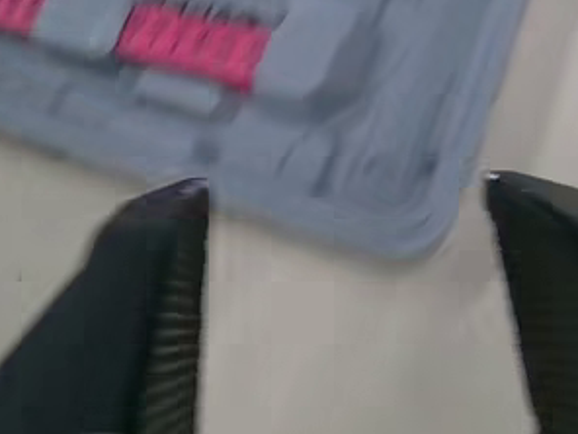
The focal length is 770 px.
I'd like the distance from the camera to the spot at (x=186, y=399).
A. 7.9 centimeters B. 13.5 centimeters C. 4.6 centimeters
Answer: A. 7.9 centimeters
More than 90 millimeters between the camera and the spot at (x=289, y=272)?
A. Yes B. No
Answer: A. Yes
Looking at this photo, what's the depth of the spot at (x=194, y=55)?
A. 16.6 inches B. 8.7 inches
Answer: B. 8.7 inches
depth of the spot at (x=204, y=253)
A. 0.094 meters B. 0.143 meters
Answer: A. 0.094 meters
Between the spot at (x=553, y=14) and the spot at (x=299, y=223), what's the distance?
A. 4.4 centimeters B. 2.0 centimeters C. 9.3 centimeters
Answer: C. 9.3 centimeters
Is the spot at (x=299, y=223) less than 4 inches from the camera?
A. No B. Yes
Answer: A. No
